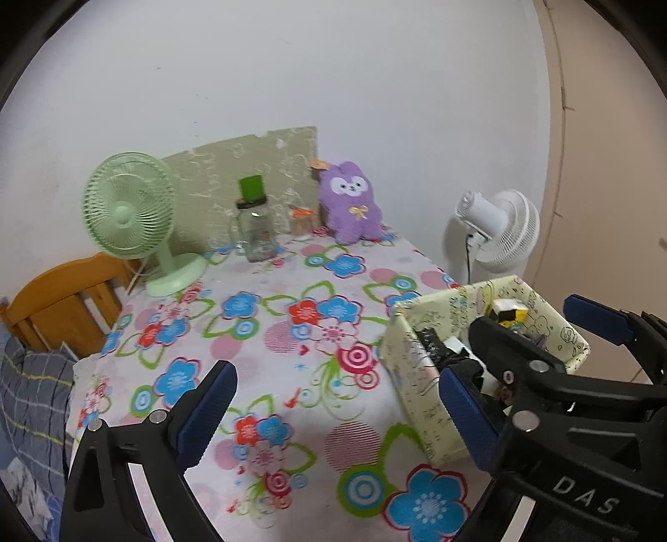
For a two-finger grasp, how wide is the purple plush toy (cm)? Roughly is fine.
12 cm

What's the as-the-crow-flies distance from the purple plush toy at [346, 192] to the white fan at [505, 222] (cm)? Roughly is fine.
50 cm

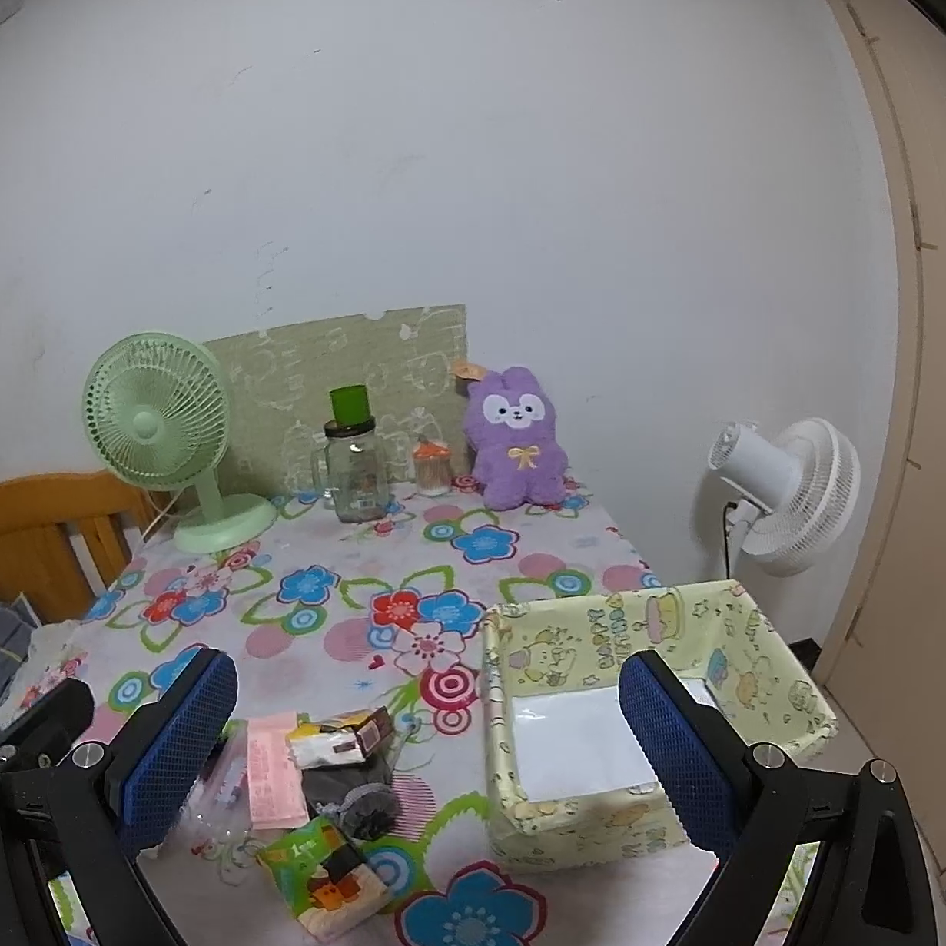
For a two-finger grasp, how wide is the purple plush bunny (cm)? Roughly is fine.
12 cm

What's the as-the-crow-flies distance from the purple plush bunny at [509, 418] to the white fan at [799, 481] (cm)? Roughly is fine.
50 cm

